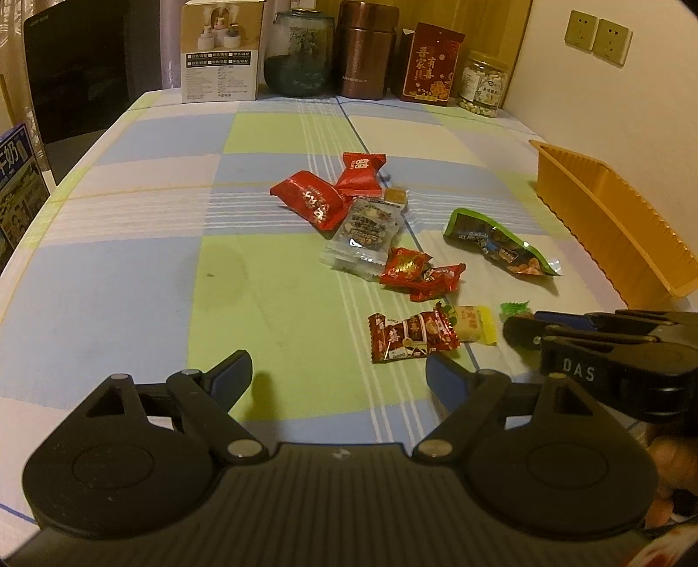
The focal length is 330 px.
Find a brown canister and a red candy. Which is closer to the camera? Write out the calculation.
Brown canister: pixel (364, 46), depth ≈ 46.7 cm
Red candy: pixel (311, 197), depth ≈ 25.5 cm
Compare the depths: 25.5 < 46.7
Closer to the camera: red candy
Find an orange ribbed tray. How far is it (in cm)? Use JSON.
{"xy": [607, 209], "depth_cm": 24.3}
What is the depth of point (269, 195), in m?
0.287
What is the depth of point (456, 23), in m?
0.516
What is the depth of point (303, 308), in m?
0.206
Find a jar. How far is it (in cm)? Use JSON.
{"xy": [485, 77], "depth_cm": 53.5}
